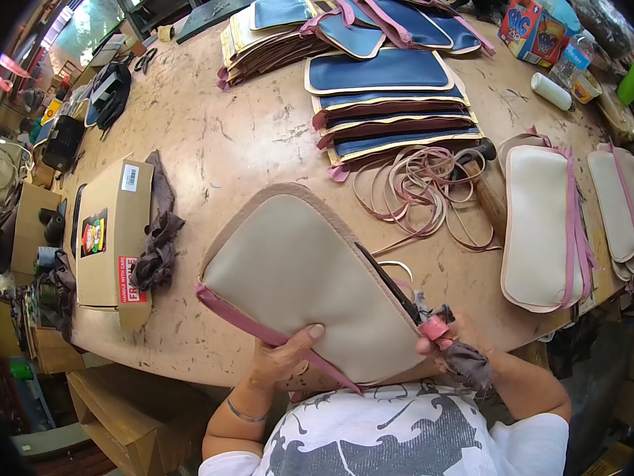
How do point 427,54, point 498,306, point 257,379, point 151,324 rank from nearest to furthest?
1. point 257,379
2. point 498,306
3. point 427,54
4. point 151,324

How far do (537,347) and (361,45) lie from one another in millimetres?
1083

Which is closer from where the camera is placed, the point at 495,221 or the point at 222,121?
the point at 495,221

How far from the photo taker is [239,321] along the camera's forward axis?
187mm

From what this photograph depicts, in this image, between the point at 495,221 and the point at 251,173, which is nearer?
the point at 495,221

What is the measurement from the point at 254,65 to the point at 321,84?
0.157 metres

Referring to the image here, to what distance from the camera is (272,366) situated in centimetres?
20.1

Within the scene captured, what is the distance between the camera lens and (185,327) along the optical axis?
32.0cm

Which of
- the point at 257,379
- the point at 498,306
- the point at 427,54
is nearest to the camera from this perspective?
the point at 257,379

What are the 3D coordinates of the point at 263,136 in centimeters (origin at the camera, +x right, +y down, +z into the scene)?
(-8.3, -15.5, 34.4)

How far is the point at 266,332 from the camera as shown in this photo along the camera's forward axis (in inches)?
7.81

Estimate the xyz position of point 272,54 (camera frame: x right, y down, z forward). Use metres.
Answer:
(-0.083, -0.327, 0.339)

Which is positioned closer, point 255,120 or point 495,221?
point 495,221

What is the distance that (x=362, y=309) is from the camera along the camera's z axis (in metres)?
0.200

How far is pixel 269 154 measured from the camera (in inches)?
13.23

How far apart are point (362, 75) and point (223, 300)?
0.342m

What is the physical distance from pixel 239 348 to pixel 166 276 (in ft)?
0.503

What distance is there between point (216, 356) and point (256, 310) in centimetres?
18.4

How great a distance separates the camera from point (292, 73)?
0.354 metres

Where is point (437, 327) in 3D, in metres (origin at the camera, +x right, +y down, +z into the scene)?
(0.092, 0.068, 0.161)

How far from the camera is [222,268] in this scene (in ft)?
0.566

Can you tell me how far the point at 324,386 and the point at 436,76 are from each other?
46.8cm

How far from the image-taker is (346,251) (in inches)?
7.52
